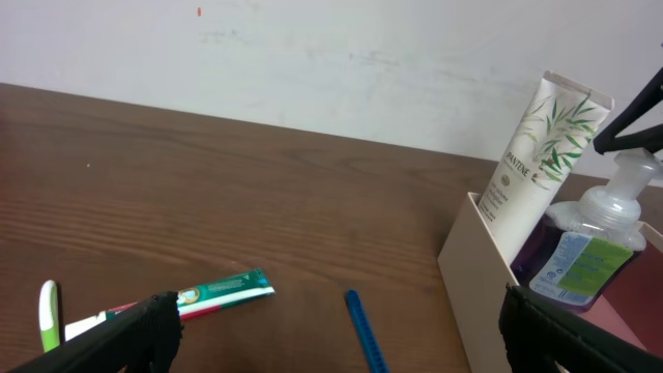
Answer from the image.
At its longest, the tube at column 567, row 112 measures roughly 125 mm.
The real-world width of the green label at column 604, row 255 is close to 33 mm.
